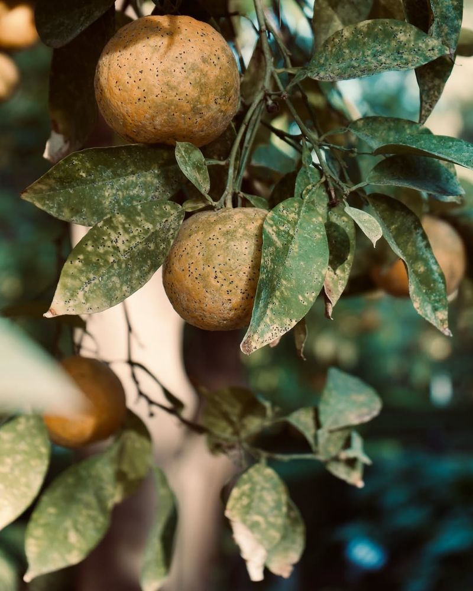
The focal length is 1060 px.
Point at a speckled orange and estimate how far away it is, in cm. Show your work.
Position in the image: (167, 81)
Edge pixels: (95, 73), (238, 90)
Size in the image = sqrt((238 - 95)^2 + (90 - 73)^2) = 144 px
Real size: about 6.6 cm
Depth = focal length * real size / size in the image = 1060 * 6.6 / 144 = 48.6 cm
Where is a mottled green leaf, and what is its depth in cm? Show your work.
Position in the image: (105, 182)
Edge pixels: (23, 198), (177, 166)
Size in the image = sqrt((177 - 23)^2 + (198 - 166)^2) = 157 px
Real size: about 7.3 cm
Depth = focal length * real size / size in the image = 1060 * 7.3 / 157 = 49.3 cm
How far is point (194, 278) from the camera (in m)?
0.477
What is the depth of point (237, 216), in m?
0.477
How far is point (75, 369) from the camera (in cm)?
62.6
